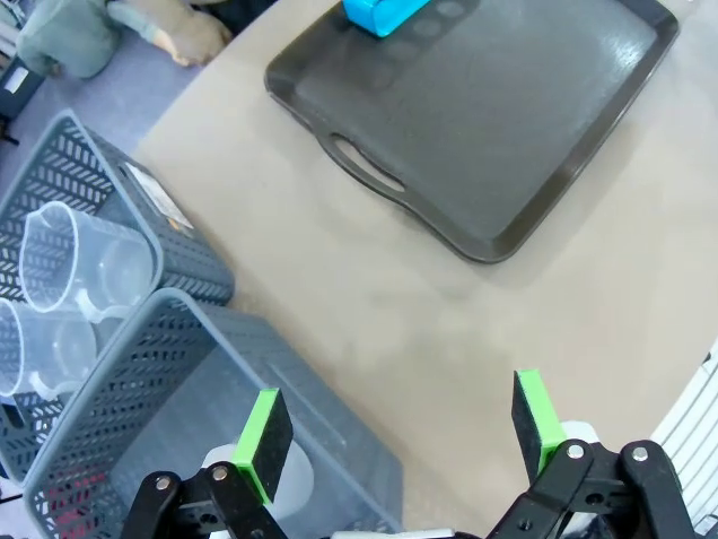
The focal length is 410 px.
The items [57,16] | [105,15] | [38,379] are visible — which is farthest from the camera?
[105,15]

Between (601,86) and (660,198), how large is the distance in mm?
123

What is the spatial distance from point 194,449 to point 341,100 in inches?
14.39

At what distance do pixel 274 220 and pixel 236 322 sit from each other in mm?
121

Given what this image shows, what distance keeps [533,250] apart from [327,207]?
0.604ft

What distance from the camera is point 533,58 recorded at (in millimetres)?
342

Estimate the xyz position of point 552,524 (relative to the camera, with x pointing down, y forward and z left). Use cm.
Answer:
(5.2, 6.6, -4.0)

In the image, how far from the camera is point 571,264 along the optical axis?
32.0 centimetres

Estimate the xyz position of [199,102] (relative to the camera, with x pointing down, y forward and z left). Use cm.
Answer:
(-18.7, 40.8, 17.8)

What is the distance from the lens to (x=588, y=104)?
32.7 centimetres

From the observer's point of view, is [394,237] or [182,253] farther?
[394,237]

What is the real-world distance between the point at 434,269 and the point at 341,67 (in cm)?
22.1

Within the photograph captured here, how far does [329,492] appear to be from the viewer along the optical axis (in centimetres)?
32.5

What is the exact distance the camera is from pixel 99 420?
0.279 metres

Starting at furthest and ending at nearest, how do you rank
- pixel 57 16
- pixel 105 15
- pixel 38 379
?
pixel 105 15 > pixel 57 16 > pixel 38 379

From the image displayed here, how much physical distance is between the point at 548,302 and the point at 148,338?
1.032 feet

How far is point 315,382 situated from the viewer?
32.5 cm

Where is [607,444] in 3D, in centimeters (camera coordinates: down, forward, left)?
(15.4, 29.2, -22.0)

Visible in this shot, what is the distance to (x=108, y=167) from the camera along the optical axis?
26.4cm

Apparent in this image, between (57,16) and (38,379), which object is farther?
(57,16)

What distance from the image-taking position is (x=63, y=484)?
0.293 meters

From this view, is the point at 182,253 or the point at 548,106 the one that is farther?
the point at 548,106

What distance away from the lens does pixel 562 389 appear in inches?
12.11
